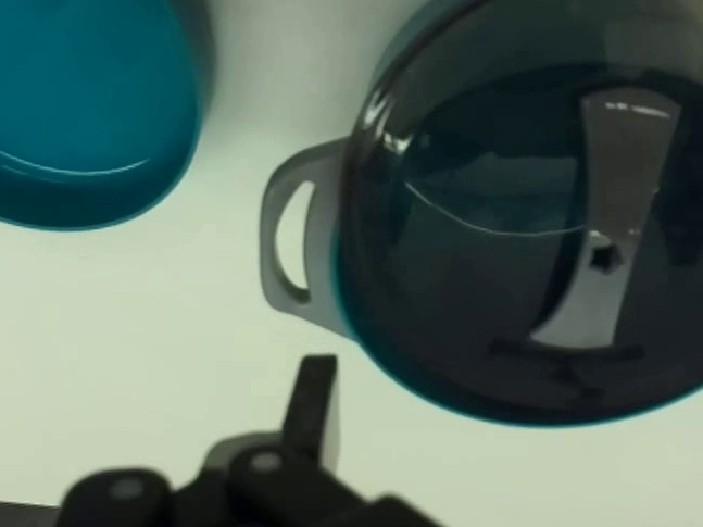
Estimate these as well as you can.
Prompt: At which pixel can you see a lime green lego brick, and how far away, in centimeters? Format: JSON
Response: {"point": null, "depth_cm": null}

